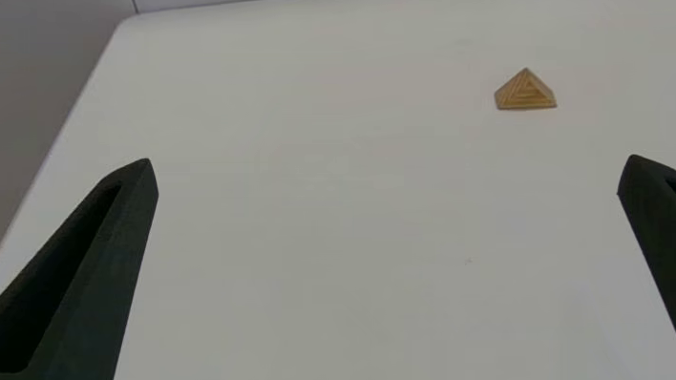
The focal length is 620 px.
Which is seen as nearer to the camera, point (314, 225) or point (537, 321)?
point (537, 321)

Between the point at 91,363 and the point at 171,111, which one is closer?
the point at 91,363

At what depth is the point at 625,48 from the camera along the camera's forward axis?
1.814 ft

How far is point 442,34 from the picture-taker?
606mm

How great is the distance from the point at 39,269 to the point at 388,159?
385 millimetres

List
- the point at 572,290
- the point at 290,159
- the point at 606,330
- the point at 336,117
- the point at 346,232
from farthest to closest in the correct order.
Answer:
1. the point at 336,117
2. the point at 290,159
3. the point at 346,232
4. the point at 572,290
5. the point at 606,330

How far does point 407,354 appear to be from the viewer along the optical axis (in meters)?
0.332

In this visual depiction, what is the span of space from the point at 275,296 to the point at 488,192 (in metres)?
0.164

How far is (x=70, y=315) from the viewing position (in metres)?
0.082

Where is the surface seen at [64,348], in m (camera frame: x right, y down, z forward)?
(-0.035, 0.020, 0.079)

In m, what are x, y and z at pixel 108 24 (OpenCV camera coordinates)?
(-0.269, -0.194, 0.732)

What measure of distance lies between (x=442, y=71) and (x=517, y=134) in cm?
11.4

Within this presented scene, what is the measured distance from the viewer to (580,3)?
2.057 feet

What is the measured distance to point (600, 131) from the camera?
1.528 feet

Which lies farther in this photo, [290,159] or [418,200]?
[290,159]

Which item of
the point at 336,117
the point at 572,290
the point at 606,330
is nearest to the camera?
the point at 606,330

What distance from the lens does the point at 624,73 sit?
1.715ft

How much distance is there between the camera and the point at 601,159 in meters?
0.440

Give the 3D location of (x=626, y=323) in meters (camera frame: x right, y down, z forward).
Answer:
(0.159, 0.073, 0.333)

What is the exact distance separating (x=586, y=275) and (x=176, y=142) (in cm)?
32.9

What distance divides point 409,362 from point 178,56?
0.421 metres

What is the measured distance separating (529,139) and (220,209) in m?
0.237

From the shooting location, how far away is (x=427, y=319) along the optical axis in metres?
0.349
